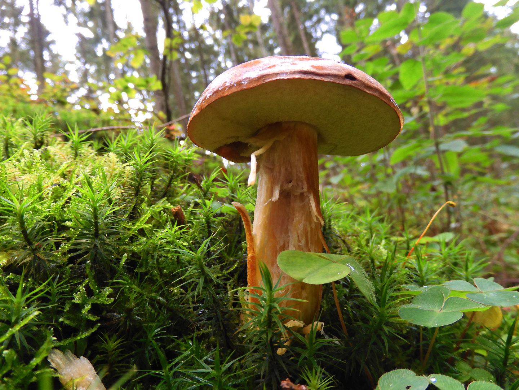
> Please report the distance between the lens and the wood sorrel leaf at 325,270.
0.089 m
> 0.036 m: is the thick mushroom stem at 290,210 wider than that?
no
> How wide is the mushroom at 291,149, for grasping purposes?
0.074 m
> Which object is longer along its longest side, the thick mushroom stem at 290,210 or the wood sorrel leaf at 325,270?
the thick mushroom stem
> Actual length of the brown mushroom cap at 295,99, please.
0.070 m
> What's the length of the vector from the brown mushroom cap at 295,99 to the mushroom at 291,149?
0.021 m
